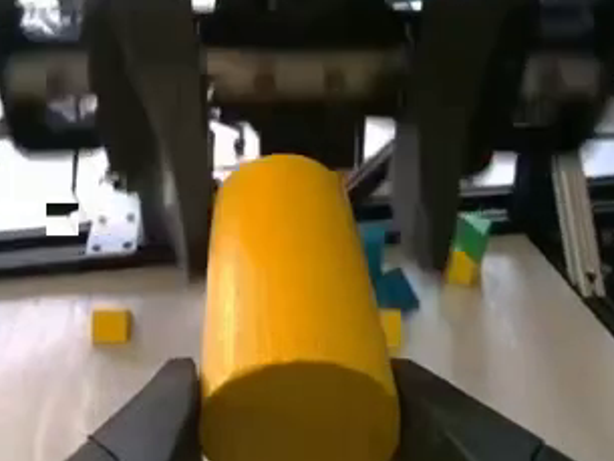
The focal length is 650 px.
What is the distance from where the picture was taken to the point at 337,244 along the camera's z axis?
0.378ft

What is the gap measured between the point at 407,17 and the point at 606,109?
6.8cm

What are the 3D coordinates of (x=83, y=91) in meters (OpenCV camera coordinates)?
(-0.066, -0.041, 0.187)

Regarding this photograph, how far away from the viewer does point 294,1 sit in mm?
189

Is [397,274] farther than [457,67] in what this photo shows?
Yes

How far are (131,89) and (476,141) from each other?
97 millimetres

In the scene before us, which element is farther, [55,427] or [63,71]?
[55,427]

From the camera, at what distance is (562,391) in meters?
0.498

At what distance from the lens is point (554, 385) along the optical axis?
0.502 meters

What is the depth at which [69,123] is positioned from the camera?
0.651 feet

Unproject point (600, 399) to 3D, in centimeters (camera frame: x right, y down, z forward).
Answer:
(20.8, 12.2, 49.1)

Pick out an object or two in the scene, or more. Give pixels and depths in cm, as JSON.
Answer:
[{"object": "table", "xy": [67, 417], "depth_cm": 45.5}]

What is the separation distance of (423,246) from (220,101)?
0.081 meters

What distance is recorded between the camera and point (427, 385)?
0.312 feet

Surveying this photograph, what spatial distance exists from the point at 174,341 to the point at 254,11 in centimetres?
38.8

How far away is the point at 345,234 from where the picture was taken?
12.1 cm

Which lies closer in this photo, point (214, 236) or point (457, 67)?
point (214, 236)

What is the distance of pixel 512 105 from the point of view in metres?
0.192
